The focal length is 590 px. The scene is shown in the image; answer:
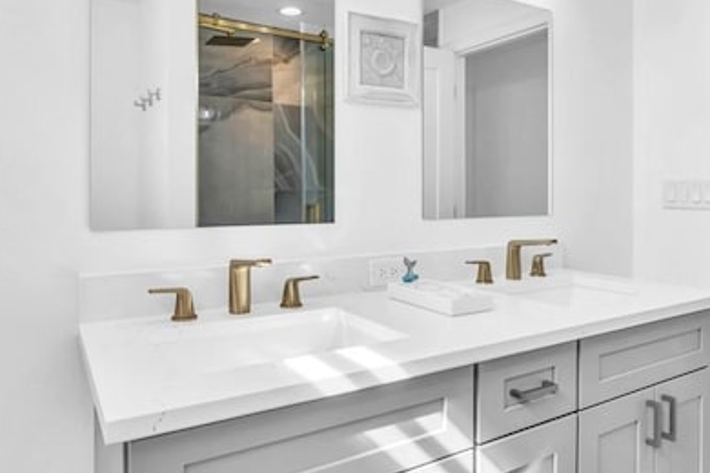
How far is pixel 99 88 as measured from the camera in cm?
131

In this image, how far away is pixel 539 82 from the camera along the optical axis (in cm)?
209

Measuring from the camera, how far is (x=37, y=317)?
1.26m

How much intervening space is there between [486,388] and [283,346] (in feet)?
1.53

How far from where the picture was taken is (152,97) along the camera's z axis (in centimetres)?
137

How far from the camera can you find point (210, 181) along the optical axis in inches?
57.5

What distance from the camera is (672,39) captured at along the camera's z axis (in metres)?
2.26

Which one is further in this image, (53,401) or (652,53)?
(652,53)

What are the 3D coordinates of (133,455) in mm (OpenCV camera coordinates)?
(-304, 300, 841)

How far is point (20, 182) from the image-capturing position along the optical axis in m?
1.23

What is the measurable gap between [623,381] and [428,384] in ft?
2.09

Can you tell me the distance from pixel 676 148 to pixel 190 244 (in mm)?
1910

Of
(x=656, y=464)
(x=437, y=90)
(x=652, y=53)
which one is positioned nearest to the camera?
(x=656, y=464)

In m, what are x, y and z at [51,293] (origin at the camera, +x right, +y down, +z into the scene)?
(-0.64, 0.12, 1.28)

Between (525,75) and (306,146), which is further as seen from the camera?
(525,75)

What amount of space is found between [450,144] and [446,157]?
0.05 metres

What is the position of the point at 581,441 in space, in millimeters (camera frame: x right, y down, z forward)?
(517, 462, 1364)

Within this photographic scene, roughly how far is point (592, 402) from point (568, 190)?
39.8 inches

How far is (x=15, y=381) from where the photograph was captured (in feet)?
4.08

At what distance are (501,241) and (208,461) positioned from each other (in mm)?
1370

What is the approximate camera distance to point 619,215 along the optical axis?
2.38 m

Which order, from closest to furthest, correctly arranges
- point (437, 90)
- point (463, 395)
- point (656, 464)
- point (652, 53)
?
1. point (463, 395)
2. point (656, 464)
3. point (437, 90)
4. point (652, 53)

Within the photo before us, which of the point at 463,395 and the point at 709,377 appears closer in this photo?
the point at 463,395
